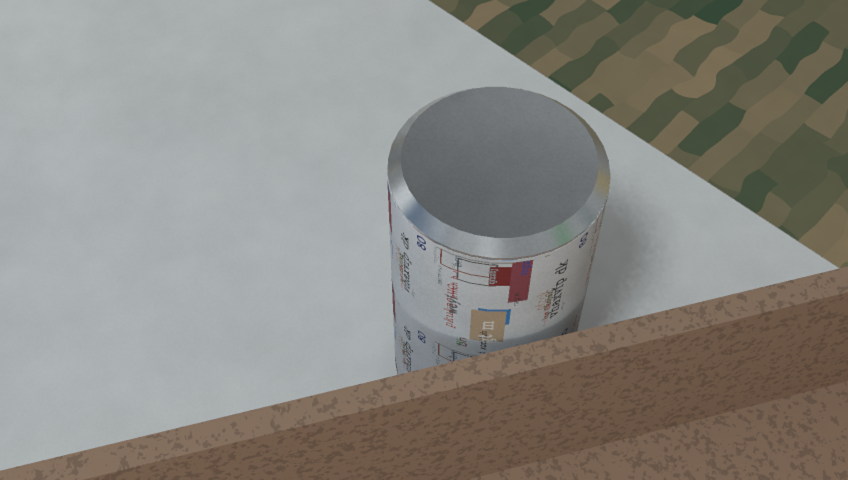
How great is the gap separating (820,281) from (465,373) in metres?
0.12

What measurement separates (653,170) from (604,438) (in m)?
0.14

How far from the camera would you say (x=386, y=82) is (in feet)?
1.64

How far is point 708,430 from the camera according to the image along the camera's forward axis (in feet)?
1.28

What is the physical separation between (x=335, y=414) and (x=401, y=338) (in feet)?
0.19

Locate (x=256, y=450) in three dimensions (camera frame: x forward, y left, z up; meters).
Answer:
(0.317, 0.050, -0.063)

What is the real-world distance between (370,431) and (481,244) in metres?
0.07

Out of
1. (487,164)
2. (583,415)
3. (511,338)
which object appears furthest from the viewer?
(583,415)

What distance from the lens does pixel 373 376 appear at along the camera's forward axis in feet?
1.33

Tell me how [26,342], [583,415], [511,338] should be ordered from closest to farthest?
[511,338], [583,415], [26,342]

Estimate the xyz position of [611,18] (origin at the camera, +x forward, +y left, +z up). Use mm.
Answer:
(1567, -277, 327)

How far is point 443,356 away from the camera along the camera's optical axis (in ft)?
1.14

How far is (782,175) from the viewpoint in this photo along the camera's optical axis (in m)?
1.39

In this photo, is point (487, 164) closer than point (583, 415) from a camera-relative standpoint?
Yes

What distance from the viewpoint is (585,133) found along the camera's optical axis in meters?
0.32

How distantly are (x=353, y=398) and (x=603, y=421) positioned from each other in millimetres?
100

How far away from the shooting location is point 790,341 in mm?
359

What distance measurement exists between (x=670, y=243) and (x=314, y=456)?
0.622 feet

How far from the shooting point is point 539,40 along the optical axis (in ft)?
5.05

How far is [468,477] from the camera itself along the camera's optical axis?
37.8cm

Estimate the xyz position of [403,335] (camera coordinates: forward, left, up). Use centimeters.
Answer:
(36.3, 0.7, -3.3)

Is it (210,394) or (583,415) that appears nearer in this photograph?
(583,415)
